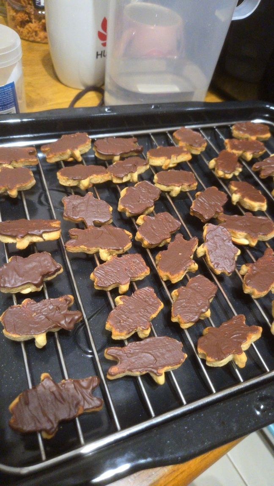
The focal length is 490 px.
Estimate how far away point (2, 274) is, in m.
0.36
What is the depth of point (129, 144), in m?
0.45
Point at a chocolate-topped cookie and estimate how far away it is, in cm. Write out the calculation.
Pixel: (53, 403)
Edges: (9, 422), (98, 383)
Apparent size = sqrt((98 - 9)**2 + (422 - 383)**2) = 97 px
Real size ~ 6.3 cm
Distance from the camera = focal length * real size / apparent size = 490 * 6.3 / 97 = 31.8 cm
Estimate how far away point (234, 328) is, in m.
0.36
